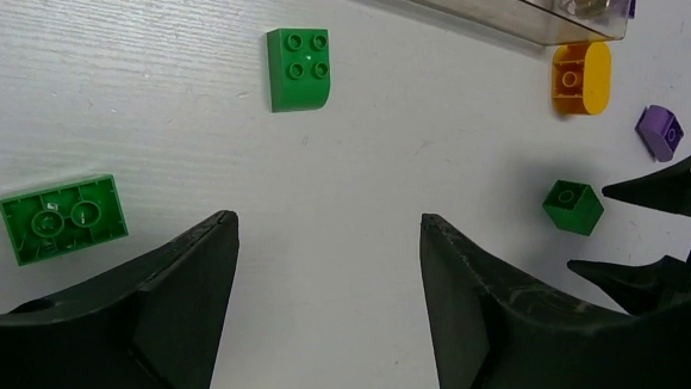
**Counting the green lego near 298,51 and the small green studded plastic brick near 51,222, how many lie further right in the image than the small green studded plastic brick near 51,222: one or none?**
one

**Which way, right or left in the image, would the green lego near 298,51 be shoved if the small green studded plastic brick near 51,222 were pushed straight into it?**
right

